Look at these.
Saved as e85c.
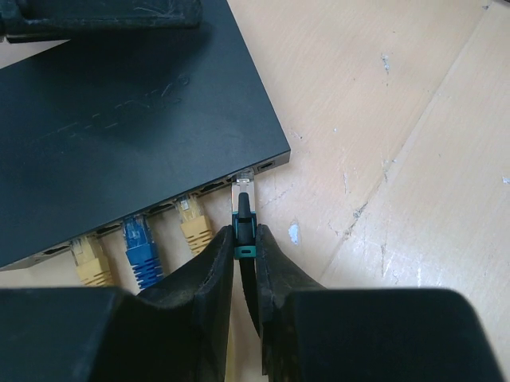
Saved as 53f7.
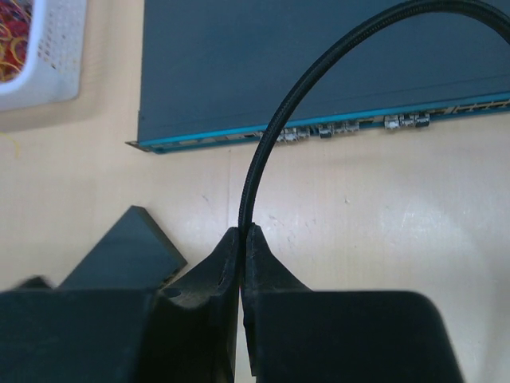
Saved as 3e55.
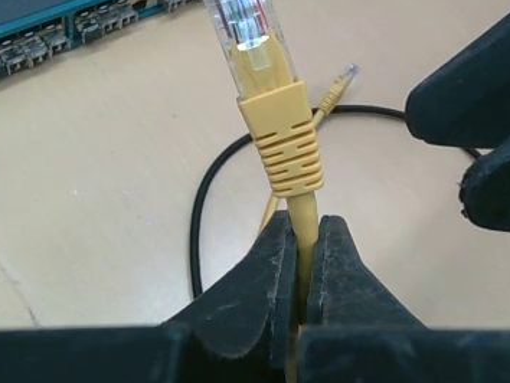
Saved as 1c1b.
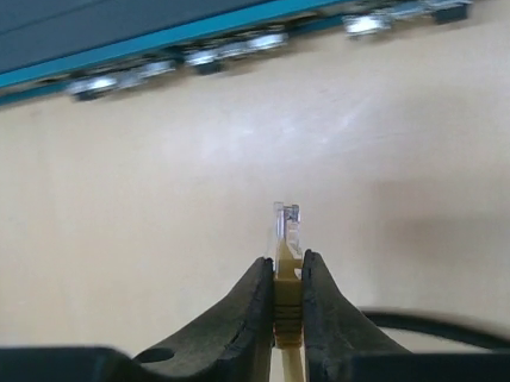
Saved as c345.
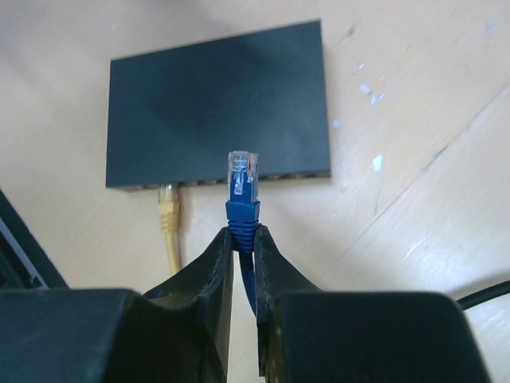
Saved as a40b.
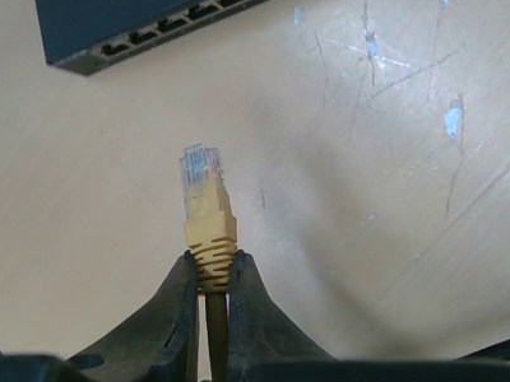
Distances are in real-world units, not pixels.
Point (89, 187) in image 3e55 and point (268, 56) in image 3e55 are 27.7 centimeters apart.
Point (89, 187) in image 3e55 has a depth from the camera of 36.2 centimeters.
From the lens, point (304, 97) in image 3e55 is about 10.8 centimeters away.
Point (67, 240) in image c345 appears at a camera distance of 25.5 centimeters.
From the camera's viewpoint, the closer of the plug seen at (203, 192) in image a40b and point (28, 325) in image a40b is the plug seen at (203, 192) in image a40b.
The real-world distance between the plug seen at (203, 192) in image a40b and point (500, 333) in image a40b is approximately 10.9 centimeters.
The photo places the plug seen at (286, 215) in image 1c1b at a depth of 14.5 centimeters.
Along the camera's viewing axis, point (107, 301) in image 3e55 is 33.5 centimeters out.
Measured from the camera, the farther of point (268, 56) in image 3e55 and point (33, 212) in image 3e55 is point (33, 212) in image 3e55.
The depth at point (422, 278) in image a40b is 17.7 centimeters.
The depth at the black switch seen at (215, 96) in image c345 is 21.2 centimeters.
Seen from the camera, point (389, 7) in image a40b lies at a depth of 18.2 centimeters.
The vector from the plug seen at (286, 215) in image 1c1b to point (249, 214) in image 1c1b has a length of 7.3 centimeters.
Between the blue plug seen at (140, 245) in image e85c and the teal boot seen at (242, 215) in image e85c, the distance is 5.3 centimeters.
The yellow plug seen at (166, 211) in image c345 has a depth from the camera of 22.5 centimeters.
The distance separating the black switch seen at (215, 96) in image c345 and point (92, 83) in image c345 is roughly 13.2 centimeters.
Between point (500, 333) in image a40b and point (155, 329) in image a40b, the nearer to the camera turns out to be point (155, 329) in image a40b.
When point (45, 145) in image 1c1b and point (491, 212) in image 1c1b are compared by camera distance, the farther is point (45, 145) in image 1c1b.
